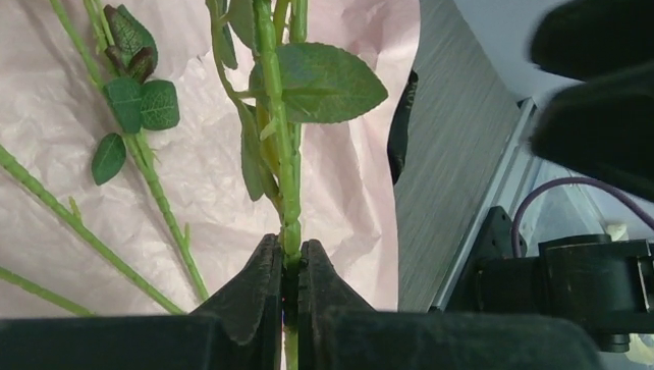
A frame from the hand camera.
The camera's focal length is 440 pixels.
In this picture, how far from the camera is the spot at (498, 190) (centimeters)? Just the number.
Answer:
52.5
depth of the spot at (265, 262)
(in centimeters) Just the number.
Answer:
11.3
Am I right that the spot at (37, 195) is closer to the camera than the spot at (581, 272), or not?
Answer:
yep
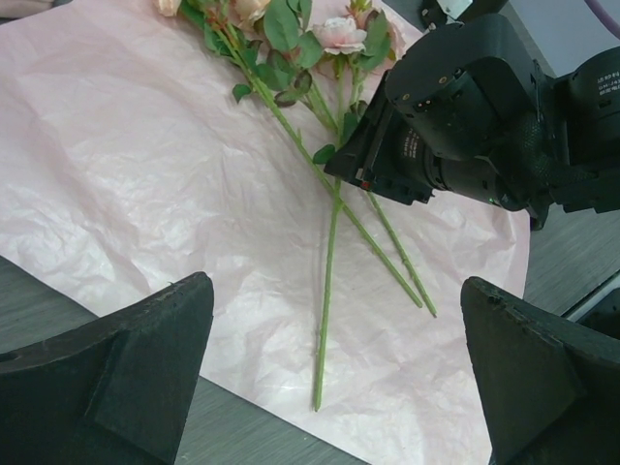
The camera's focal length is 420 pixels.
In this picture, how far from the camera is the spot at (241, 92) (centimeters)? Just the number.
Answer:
41.8
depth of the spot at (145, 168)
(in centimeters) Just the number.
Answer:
36.1
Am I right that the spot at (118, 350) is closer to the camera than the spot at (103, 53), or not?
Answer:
yep
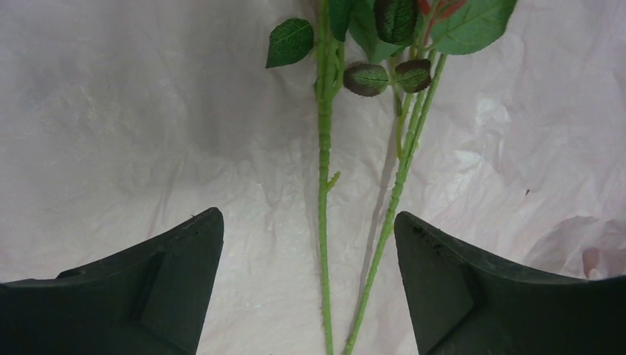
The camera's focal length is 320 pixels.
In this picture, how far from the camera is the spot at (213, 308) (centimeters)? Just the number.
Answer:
20.6
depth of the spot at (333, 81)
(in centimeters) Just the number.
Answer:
15.3
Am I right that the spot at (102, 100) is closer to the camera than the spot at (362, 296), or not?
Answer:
yep
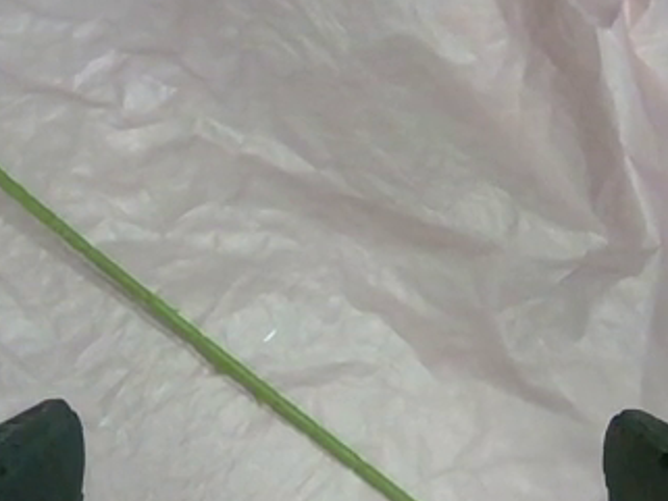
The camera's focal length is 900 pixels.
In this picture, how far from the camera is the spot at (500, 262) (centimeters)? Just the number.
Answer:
37.8
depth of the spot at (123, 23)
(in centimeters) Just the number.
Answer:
35.4
